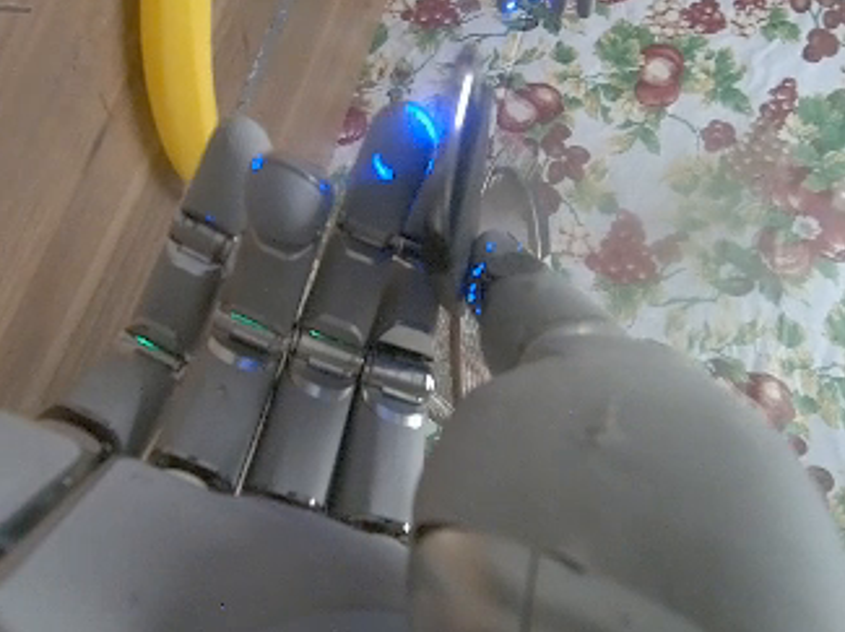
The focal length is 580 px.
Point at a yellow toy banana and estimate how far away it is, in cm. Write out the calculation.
Pixel: (178, 19)
Opposite edges: (135, 18), (213, 24)
Size in pixels = sqrt((213 - 135)**2 + (24 - 18)**2) = 78 px
Physical size ~ 3.7 cm
Depth = focal length * physical size / size in pixels = 580 * 3.7 / 78 = 27.5 cm
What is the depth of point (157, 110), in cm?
31.1
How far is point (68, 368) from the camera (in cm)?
31.0
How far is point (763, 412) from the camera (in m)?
0.62
